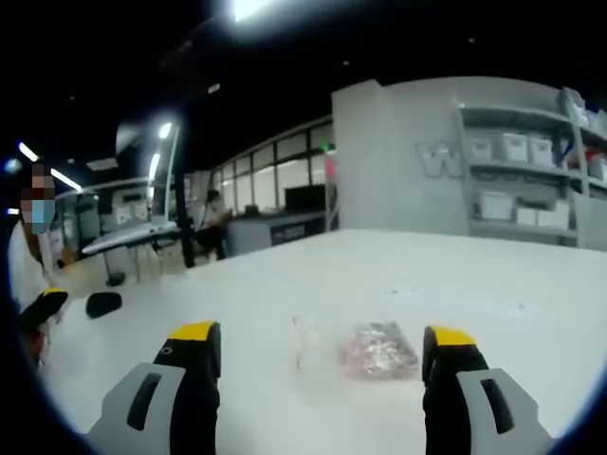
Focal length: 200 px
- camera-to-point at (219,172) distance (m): 5.08
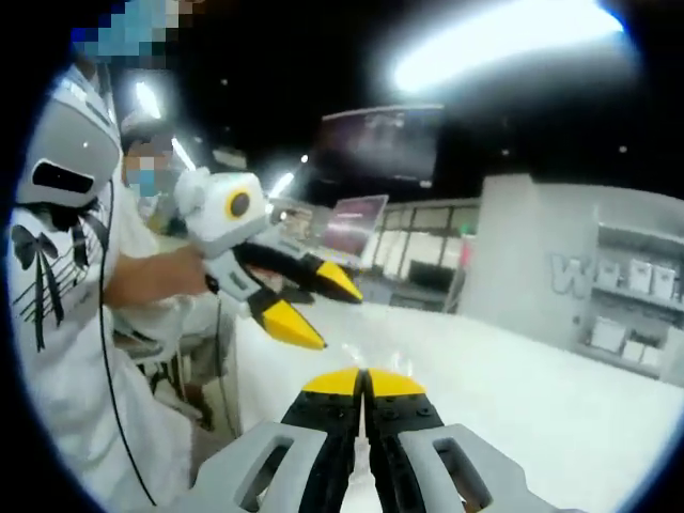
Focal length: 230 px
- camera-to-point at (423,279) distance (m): 3.26
